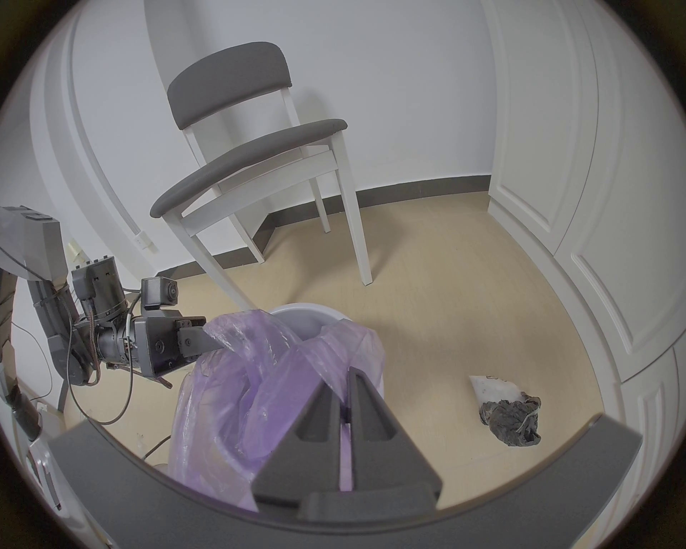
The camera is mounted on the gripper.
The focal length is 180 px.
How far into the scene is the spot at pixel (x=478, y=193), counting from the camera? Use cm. Close to 78.2 centimetres.
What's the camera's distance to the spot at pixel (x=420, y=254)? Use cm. It's about 59.3 centimetres away.
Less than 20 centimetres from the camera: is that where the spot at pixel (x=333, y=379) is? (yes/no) Yes
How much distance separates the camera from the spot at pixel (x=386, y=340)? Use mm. The spot at pixel (x=386, y=340) sits about 430 millimetres away.
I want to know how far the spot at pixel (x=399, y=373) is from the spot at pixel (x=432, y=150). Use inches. Looks like 34.7 inches.
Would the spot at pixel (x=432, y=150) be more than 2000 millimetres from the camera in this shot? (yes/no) No
